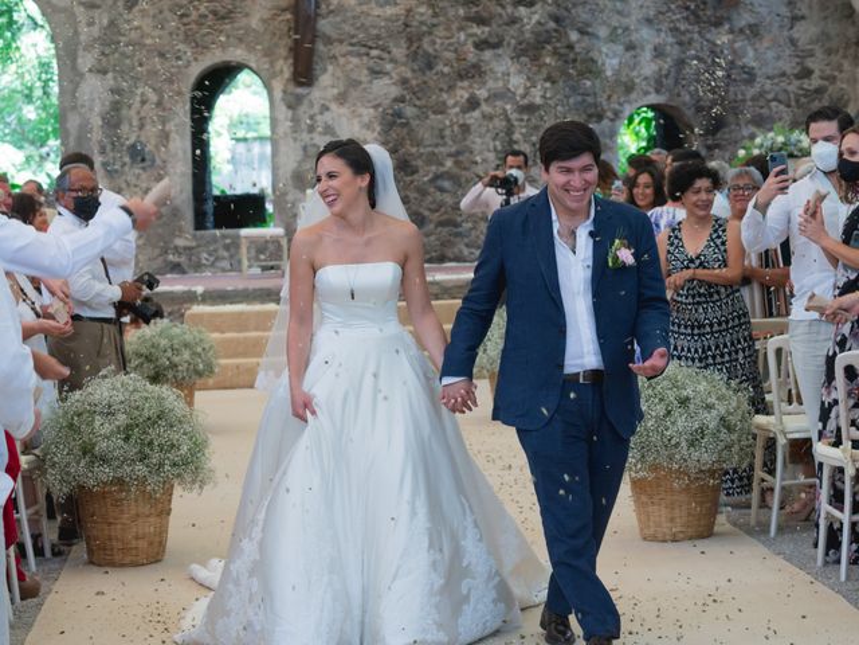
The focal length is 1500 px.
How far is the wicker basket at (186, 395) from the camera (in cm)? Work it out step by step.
Endpoints: (176, 385), (193, 409)
True size ~ 20.6 cm
Size in the image = sqrt((193 - 176)**2 + (409 - 385)**2) = 29 px
Distance from the camera = focal length * true size / size in the image = 1500 * 20.6 / 29 = 1065.5 cm
